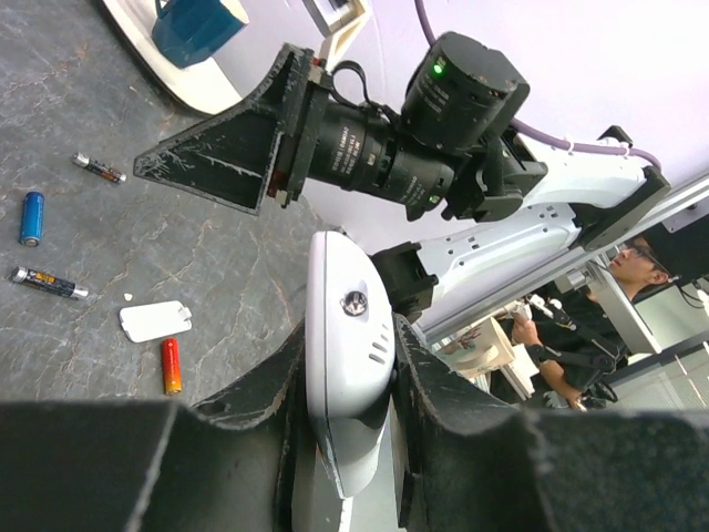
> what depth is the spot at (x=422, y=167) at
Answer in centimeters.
30.7
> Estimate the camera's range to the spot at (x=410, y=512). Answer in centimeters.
8.7
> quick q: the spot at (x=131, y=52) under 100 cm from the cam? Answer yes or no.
Yes.
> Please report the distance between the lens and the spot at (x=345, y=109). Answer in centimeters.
29.3
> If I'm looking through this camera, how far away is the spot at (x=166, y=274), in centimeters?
37.9
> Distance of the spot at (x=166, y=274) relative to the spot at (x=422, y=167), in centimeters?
23.8
